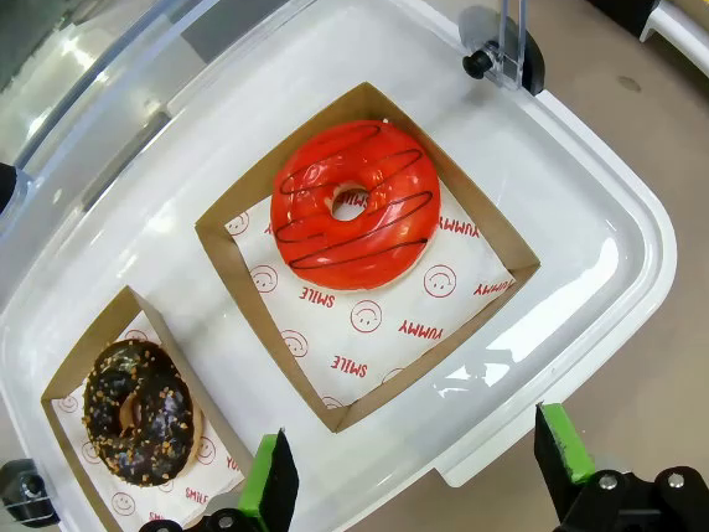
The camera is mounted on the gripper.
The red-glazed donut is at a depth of 21.8 cm.
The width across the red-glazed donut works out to 8.8 cm.
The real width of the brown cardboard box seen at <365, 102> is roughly 13.8 cm.
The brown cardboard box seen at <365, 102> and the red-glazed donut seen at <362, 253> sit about 9.2 cm from each other.
